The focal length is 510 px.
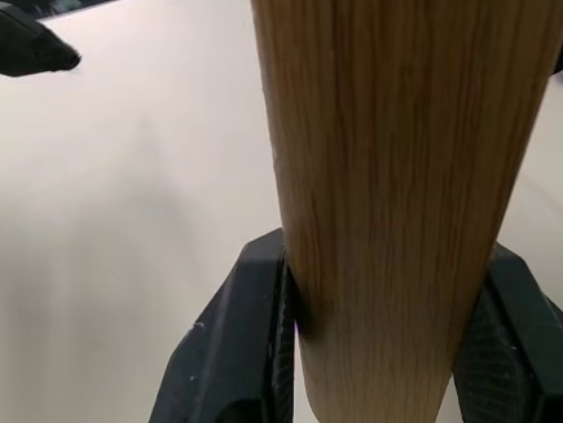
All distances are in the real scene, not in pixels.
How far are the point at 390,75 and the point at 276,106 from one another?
0.043 ft

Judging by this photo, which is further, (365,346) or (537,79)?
(365,346)

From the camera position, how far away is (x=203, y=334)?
0.07 metres

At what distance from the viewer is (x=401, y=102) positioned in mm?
53

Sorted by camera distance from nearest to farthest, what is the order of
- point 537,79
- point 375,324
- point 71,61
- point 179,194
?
point 537,79 < point 375,324 < point 71,61 < point 179,194

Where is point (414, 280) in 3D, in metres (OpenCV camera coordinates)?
(0.018, 0.009, 0.068)

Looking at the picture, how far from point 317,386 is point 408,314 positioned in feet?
0.09

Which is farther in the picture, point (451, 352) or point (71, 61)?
point (71, 61)

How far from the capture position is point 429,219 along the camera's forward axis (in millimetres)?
61

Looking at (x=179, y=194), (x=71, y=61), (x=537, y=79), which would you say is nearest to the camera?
(x=537, y=79)

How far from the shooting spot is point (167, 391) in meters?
0.06

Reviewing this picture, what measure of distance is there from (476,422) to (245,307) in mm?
40

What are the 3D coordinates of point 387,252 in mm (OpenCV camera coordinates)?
(14, 5, 65)

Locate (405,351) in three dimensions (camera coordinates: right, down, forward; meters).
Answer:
(0.020, 0.022, 0.080)

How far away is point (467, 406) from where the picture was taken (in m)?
0.08

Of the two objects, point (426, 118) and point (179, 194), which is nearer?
point (426, 118)

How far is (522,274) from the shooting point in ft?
0.23

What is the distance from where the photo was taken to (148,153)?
31.9cm

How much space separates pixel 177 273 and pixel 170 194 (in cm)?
6.3

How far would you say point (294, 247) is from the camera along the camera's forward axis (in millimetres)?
68

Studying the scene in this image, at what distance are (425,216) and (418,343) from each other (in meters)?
0.03

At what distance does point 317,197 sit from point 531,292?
0.106ft

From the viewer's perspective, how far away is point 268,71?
5.4 cm
